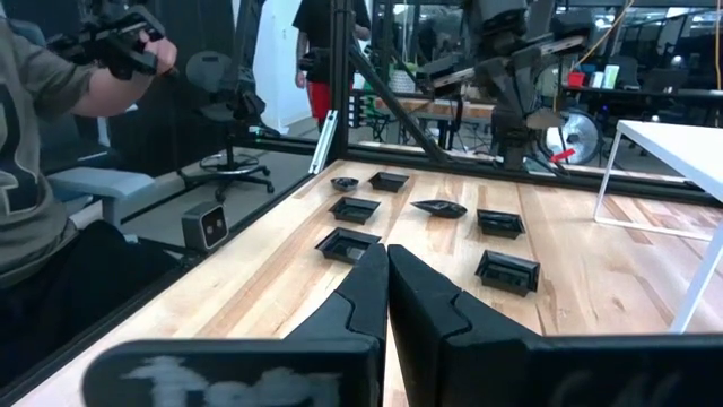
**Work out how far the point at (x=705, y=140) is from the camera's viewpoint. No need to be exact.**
The camera is 0.40 m from the point at (x=705, y=140).

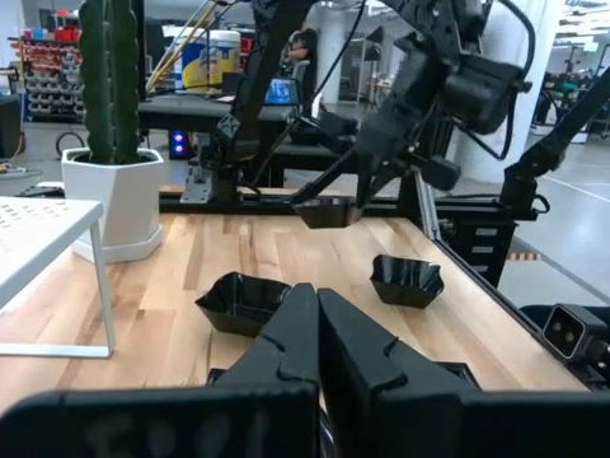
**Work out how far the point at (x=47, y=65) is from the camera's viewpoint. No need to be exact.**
The camera is 3.73 m from the point at (x=47, y=65).

